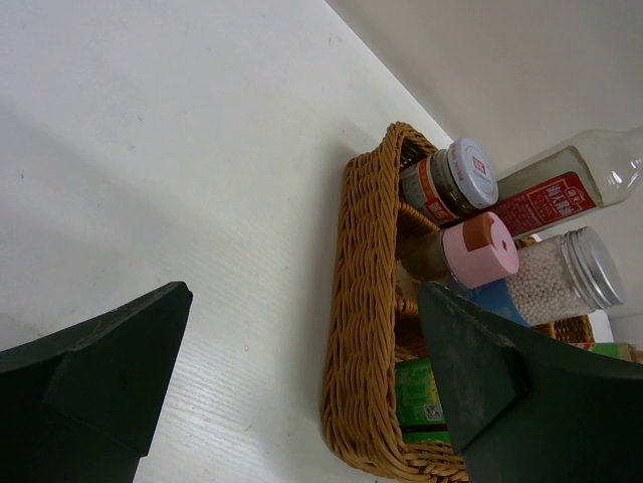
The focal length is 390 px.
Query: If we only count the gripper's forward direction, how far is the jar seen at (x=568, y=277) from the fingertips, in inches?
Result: Close to 2.7 in.
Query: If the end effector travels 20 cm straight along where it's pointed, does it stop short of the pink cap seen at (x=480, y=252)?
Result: no
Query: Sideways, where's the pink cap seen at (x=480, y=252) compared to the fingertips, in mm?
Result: Maybe 115 mm right.
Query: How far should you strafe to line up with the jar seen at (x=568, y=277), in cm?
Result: Looks like 17.7 cm right.
